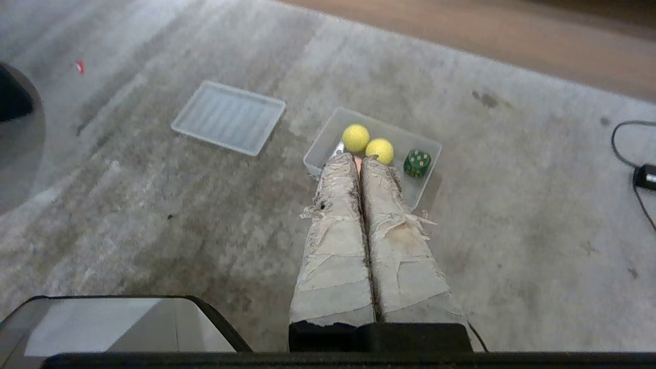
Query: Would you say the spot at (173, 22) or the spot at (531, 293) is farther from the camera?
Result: the spot at (173, 22)
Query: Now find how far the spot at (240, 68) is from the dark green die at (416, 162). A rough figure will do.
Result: 602 mm
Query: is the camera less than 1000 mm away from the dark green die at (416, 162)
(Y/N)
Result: Y
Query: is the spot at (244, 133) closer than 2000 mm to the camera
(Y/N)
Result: Y
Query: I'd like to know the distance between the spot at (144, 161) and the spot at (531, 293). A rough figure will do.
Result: 946 mm
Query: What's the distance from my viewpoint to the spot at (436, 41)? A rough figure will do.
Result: 995 mm
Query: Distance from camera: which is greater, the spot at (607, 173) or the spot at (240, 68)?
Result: the spot at (240, 68)
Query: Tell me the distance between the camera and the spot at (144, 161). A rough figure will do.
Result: 852 mm
